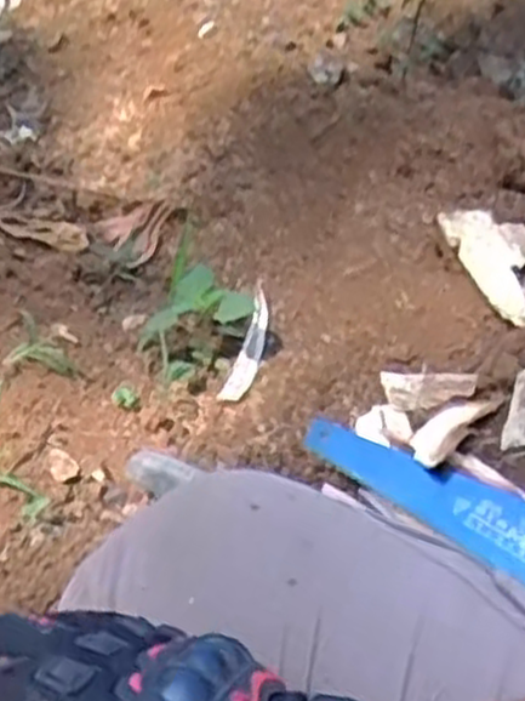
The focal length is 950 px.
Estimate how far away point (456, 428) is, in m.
0.825
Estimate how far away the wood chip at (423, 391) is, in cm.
90.2
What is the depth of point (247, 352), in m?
1.024
